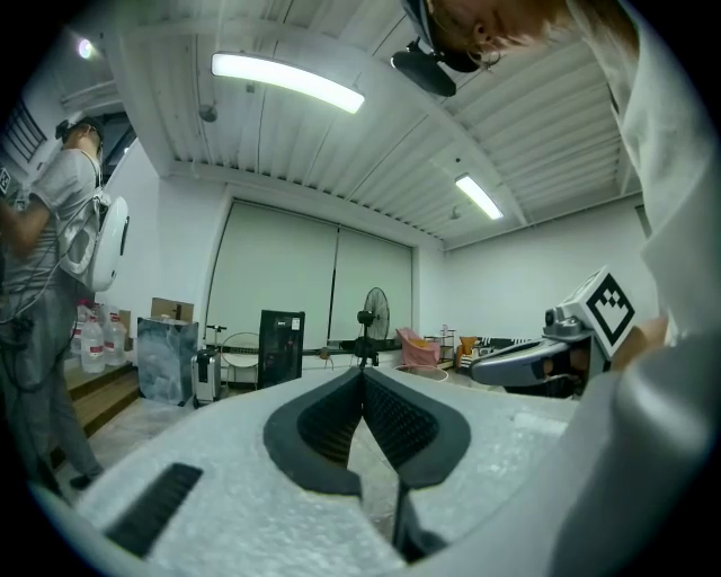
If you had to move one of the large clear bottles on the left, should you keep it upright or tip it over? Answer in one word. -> Upright
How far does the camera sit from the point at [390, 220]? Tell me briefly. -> The depth at the point at [390, 220] is 3.25 m.
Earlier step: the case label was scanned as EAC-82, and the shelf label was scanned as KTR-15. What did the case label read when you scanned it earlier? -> It read EAC-82.
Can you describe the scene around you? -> You are in a white-walled room with long ceiling lights and large pale blinds over the windows. A person wearing a white backpack stands on the left, and another person leans in at the upper right near a device with a black-and-white marker. A fan, some cases and boxes, large bottles and a pink chair are spread around the back of the room.
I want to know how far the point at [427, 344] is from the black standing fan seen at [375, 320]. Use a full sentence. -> Measured in 3D, the distance from the point at [427, 344] to the black standing fan seen at [375, 320] is 1.21 m.
